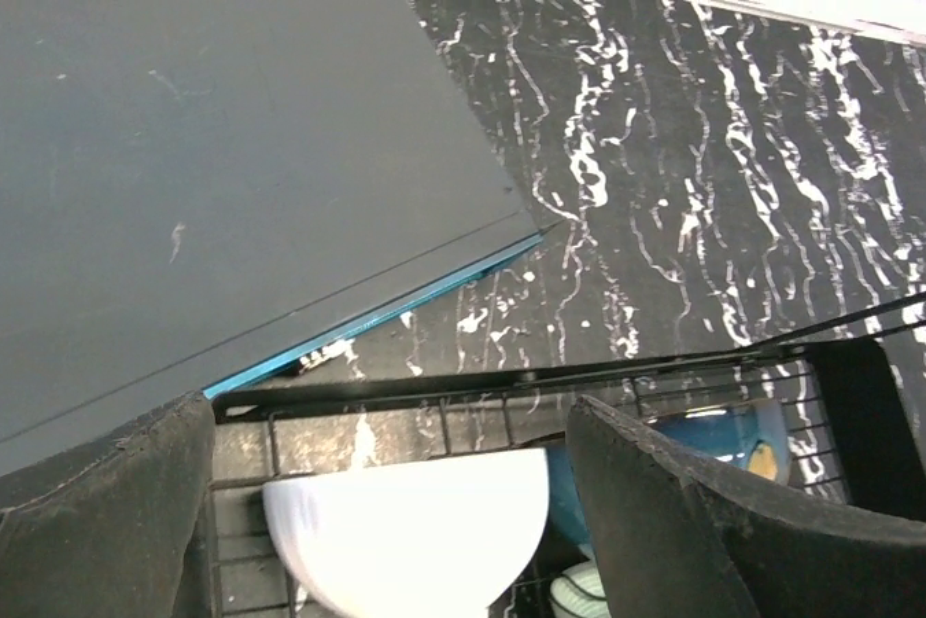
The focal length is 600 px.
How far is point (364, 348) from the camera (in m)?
0.338
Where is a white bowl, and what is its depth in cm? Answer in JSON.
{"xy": [406, 539], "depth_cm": 20.7}
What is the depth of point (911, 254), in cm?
50.6
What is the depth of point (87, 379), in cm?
25.1
